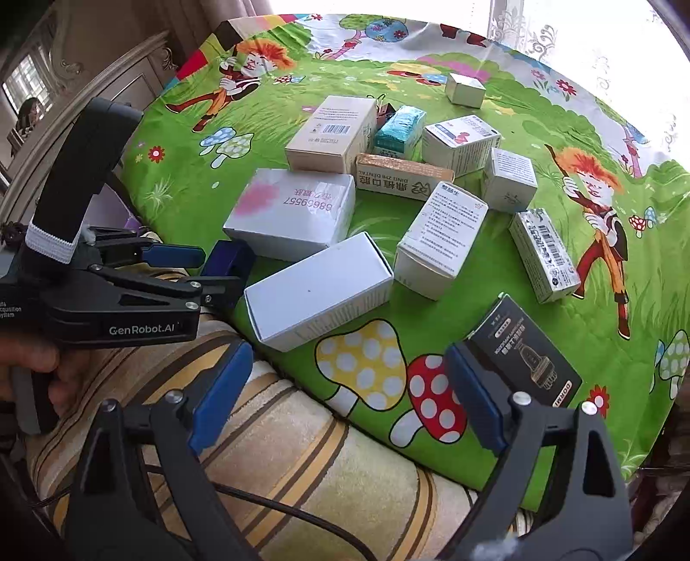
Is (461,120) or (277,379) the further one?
(461,120)

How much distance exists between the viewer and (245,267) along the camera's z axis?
0.642 ft

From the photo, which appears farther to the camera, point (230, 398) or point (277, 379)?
point (277, 379)

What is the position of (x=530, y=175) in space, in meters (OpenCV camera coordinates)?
(0.151, -0.077, 0.174)

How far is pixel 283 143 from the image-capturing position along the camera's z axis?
0.901ft

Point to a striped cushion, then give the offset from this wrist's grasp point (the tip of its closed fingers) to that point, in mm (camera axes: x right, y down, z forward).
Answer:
(302,466), offset (-25, 64, -25)

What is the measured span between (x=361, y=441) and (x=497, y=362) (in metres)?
0.093

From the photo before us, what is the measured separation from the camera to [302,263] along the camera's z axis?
15.5 centimetres

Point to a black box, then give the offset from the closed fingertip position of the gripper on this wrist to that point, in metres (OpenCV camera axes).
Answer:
(522, 354), offset (0.095, 0.012, -0.010)

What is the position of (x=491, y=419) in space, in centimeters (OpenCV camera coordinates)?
(4.3, 4.6, 6.3)

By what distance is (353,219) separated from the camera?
0.215 metres

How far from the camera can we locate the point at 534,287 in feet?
0.552

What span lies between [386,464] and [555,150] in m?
0.386

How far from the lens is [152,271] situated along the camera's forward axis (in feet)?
0.570

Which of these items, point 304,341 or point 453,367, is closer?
point 453,367

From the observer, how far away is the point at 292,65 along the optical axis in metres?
0.401

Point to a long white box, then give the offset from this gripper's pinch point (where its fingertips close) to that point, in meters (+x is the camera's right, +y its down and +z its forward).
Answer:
(319, 288), offset (-0.018, -0.025, 0.018)

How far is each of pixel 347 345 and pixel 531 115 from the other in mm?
409

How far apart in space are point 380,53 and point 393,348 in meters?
0.534

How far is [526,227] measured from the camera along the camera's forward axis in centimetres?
17.0
